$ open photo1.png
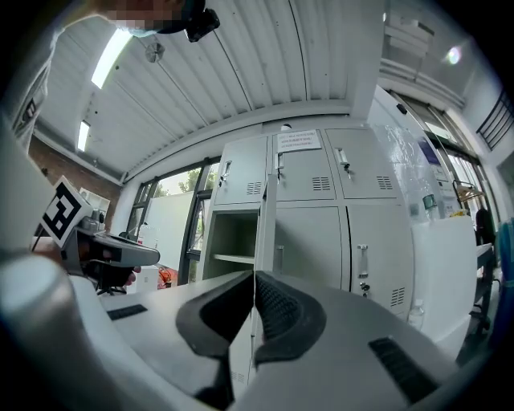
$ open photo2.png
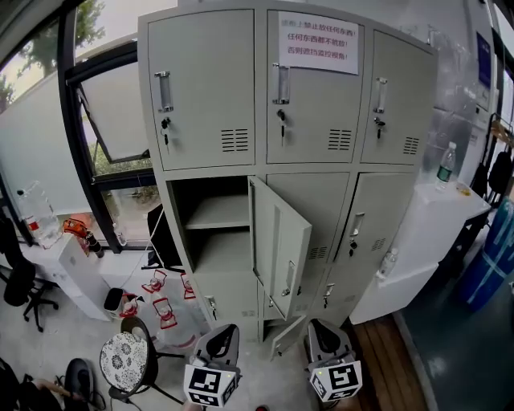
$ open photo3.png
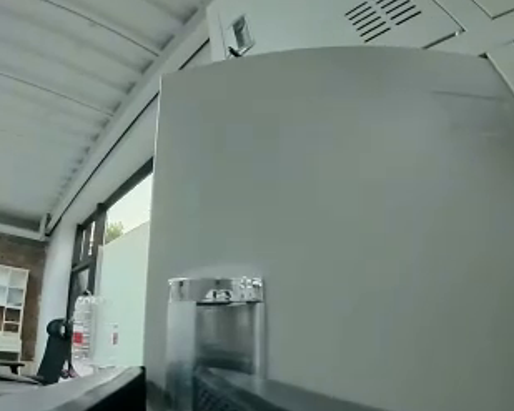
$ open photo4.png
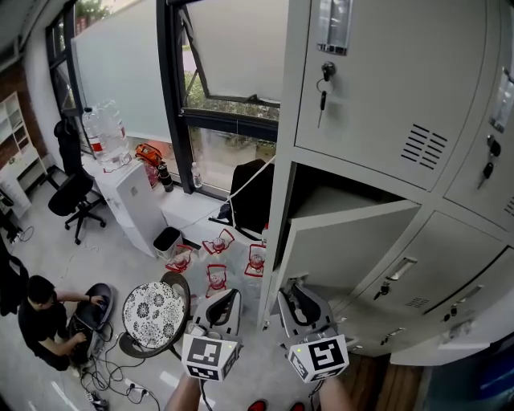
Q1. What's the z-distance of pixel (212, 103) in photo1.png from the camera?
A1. 1.27 m

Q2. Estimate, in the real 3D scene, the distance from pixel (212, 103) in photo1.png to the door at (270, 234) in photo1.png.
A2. 1.90 m

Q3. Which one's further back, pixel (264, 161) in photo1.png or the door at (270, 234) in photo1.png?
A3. Pixel (264, 161) in photo1.png

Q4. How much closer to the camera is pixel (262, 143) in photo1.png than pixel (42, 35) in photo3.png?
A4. 0.49 m

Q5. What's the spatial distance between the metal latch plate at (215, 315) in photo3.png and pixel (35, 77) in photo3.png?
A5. 2.25 m

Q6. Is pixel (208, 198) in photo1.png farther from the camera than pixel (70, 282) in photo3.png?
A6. Nope

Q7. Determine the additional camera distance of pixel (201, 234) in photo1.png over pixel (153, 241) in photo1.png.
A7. 0.48 m

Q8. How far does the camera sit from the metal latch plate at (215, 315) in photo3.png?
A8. 0.10 m

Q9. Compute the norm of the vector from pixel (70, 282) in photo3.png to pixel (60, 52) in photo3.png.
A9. 2.90 m

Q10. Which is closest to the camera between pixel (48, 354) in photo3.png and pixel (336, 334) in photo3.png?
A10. Pixel (336, 334) in photo3.png

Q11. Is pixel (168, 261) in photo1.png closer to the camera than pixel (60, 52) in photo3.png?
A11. Nope

